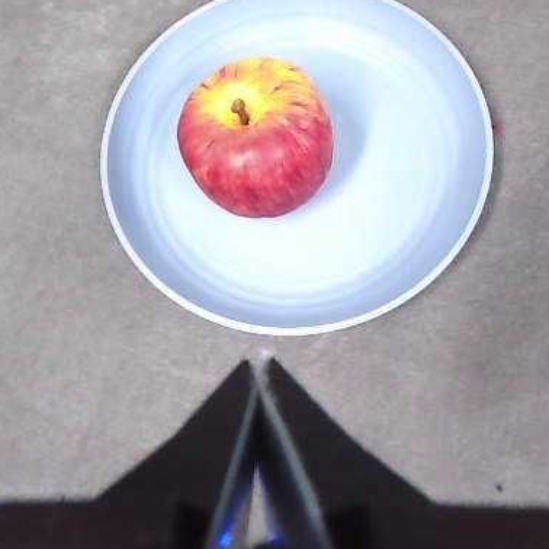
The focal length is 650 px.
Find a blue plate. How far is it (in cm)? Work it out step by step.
Location: (395, 215)
Edges: (100, 158), (493, 158)
Size in the image = 493 - 100 = 393 px
True size ≈ 19.8 cm
Depth = focal length * true size / size in the image = 650 * 19.8 / 393 = 32.7 cm
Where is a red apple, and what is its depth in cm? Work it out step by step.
Location: (257, 137)
Edges: (222, 67), (292, 208)
Size in the image = sqrt((292 - 222)^2 + (208 - 67)^2) = 157 px
True size ≈ 7.4 cm
Depth = focal length * true size / size in the image = 650 * 7.4 / 157 = 30.6 cm
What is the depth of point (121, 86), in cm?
35.6
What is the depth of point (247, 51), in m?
0.38
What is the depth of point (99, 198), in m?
0.36
